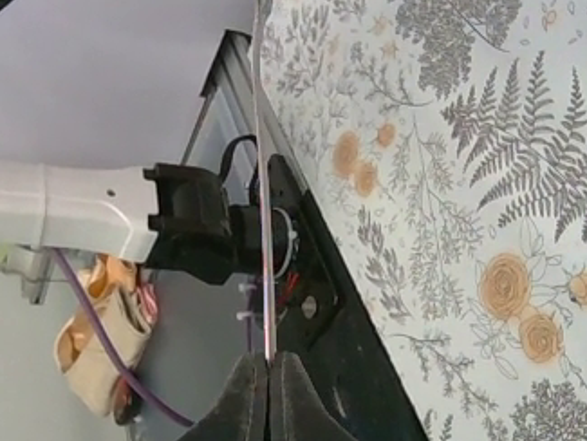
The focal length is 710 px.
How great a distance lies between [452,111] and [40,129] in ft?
1.826

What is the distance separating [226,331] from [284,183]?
18.7 centimetres

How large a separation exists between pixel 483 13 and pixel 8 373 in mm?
2476

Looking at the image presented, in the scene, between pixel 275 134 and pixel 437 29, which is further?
pixel 275 134

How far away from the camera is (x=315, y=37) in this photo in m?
0.676

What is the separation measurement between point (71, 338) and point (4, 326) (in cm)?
170.5

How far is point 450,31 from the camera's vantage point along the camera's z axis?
1.654 ft

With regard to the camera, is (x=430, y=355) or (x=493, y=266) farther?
(x=430, y=355)

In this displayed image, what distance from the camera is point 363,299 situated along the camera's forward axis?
0.553m

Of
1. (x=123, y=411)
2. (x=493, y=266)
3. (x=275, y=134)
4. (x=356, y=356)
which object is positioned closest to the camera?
(x=493, y=266)

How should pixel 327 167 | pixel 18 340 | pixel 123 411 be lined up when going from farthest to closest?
pixel 18 340 > pixel 123 411 > pixel 327 167

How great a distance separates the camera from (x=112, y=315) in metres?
1.029

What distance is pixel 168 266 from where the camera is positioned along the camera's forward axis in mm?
582

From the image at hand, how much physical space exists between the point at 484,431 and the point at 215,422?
0.362 metres

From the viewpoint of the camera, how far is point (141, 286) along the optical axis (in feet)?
3.315

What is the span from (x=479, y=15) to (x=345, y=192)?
0.178m

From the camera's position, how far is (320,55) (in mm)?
661

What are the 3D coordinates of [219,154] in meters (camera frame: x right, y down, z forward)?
(-0.089, -0.077, 0.853)

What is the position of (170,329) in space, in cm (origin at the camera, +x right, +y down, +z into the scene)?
(-16.3, 14.5, 92.8)

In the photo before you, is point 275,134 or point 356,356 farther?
point 275,134

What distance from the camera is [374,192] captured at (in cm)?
56.0

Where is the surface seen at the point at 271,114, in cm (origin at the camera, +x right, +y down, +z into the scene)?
(-2.3, -10.7, 73.8)

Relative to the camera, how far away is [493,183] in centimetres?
44.7
